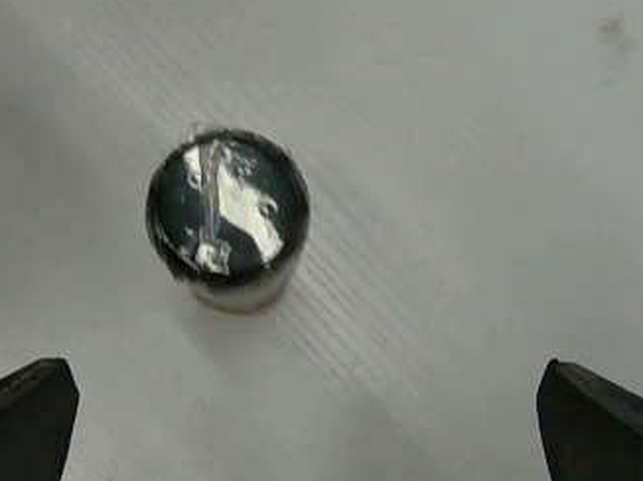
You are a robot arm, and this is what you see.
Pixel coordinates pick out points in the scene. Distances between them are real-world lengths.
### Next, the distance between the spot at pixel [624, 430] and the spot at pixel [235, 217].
Around 0.109 meters.

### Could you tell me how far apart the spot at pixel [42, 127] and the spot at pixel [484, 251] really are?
Around 0.176 meters.

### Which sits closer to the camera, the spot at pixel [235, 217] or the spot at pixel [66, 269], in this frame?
The spot at pixel [235, 217].

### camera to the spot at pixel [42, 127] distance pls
Around 0.296 meters.

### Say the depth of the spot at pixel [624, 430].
Around 0.106 meters.

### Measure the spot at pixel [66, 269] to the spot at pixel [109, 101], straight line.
Around 0.067 meters.

